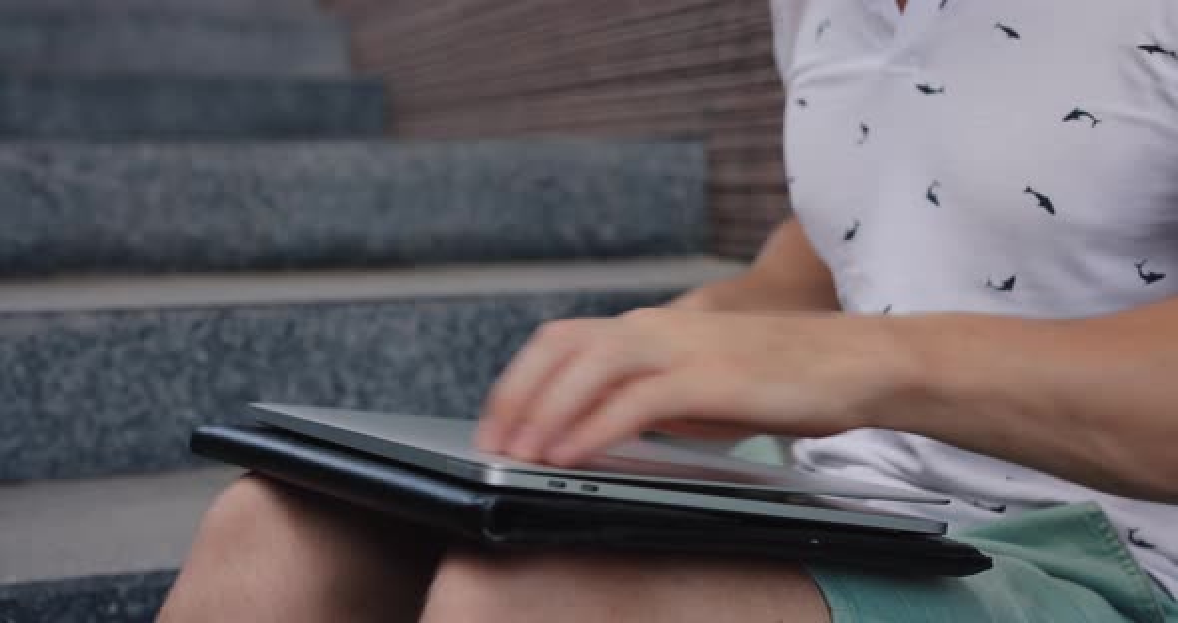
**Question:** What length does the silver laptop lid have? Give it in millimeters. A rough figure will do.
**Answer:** Approximately 313mm.

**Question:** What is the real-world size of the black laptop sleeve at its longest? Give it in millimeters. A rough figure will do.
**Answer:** Approximately 346mm.

